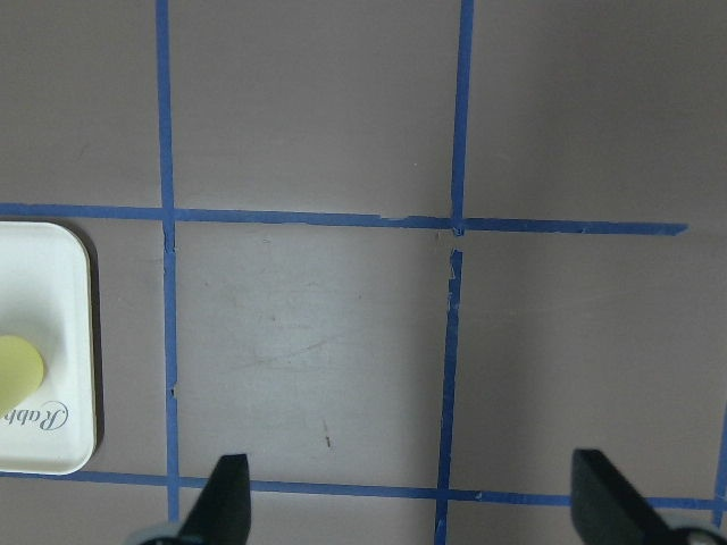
### What's the straight distance from the spot at pixel 252,65 over to the spot at pixel 168,457 (mm)?
345

### What's the spatial distance between the spot at pixel 391,476 and the spot at pixel 292,81 (mm)?
346

### what depth is the spot at pixel 168,457 at
Give it in mm.
471

### Range to the spot at pixel 252,65 (mm)?
420

### From where this photo was taken, how far away is the spot at pixel 391,476 (mm)?
466

